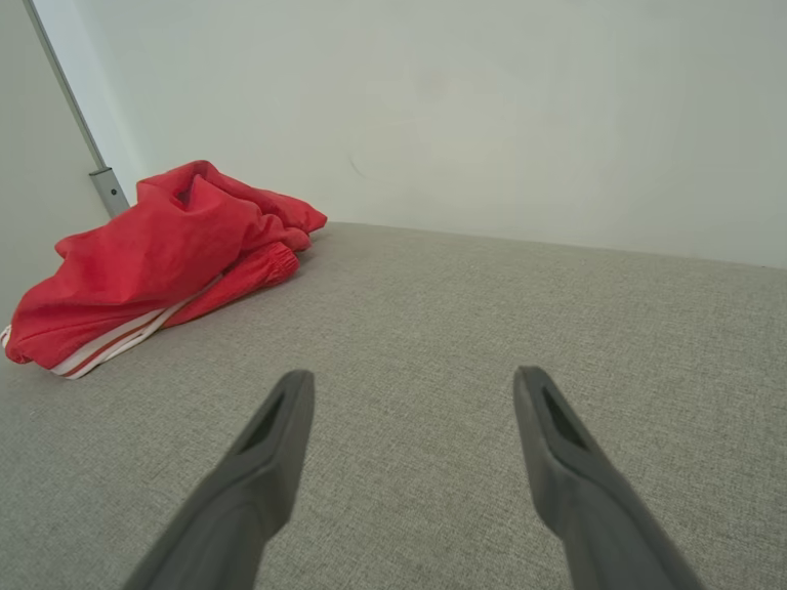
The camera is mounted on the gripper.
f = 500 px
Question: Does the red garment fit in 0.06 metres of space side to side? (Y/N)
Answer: N

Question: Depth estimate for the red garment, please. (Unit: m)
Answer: 0.358

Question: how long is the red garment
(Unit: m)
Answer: 0.228

